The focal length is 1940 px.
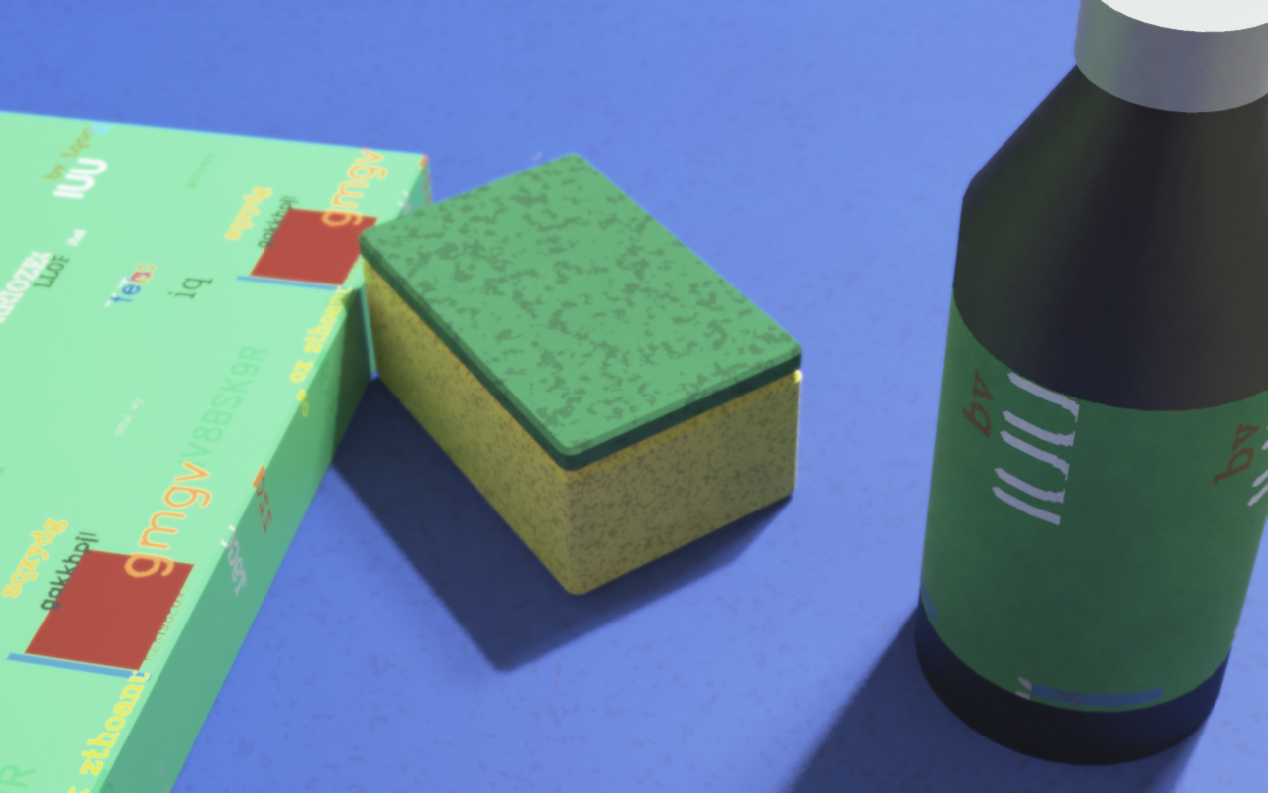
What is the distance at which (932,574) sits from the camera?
1.148 ft

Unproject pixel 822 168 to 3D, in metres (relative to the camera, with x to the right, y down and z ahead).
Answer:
(0.048, -0.058, 0.496)

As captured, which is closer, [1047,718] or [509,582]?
[1047,718]

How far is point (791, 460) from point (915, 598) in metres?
0.04

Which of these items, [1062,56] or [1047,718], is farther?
[1062,56]

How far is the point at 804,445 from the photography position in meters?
0.42

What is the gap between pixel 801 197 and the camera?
486mm

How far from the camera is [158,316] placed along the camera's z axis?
41.1 centimetres

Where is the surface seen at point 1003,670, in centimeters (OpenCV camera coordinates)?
(6.5, 4.8, 34.0)

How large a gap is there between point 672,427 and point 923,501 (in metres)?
0.06

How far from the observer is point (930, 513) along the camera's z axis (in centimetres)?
34.7

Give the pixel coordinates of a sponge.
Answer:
(582, 368)

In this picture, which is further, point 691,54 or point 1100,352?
point 691,54

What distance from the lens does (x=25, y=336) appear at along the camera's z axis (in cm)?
40.7

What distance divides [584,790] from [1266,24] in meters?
0.17

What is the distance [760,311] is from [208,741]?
134mm

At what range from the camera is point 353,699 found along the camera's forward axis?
1.194 ft

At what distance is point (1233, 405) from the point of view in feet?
0.97
